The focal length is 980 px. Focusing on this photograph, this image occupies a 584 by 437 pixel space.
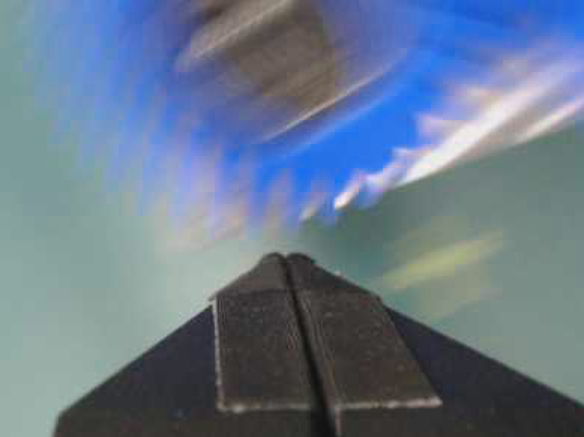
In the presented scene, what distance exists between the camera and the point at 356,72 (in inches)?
6.31

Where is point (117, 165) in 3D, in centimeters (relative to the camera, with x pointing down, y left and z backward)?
(-1.3, 4.3, -24.2)

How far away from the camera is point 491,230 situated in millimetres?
245

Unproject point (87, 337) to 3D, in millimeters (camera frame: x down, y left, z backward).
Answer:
(33, 56, -265)

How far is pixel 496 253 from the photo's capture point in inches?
9.76

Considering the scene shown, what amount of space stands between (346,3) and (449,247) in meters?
0.11

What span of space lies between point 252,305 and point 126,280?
0.456 feet

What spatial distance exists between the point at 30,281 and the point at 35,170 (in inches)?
1.29

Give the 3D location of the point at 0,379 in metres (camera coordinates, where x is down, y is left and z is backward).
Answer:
(0.046, 0.083, -0.272)

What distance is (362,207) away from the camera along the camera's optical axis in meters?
0.24

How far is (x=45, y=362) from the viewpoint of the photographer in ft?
0.88

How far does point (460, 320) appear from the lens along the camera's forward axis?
256 millimetres

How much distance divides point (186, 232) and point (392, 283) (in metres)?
0.06

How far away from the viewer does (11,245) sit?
0.25 m

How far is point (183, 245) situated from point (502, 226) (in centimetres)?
8.0

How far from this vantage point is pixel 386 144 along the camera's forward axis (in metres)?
0.17

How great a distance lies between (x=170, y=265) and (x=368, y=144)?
102 millimetres

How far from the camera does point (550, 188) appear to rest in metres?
0.24
